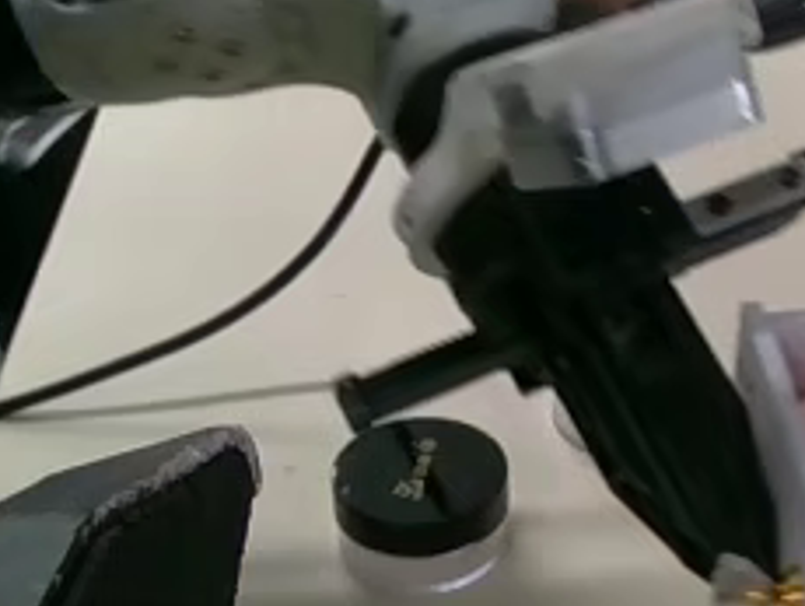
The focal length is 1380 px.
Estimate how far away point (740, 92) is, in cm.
25.7
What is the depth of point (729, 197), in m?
0.30
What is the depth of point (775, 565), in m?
0.29
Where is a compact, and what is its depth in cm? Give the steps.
Pixel: (425, 485)
Edges: (337, 506), (505, 506)
Apparent size = 505 - 337 = 168 px
Real size ≈ 4.8 cm
Distance = focal length · real size / apparent size = 1380 · 4.8 / 168 = 39.4 cm
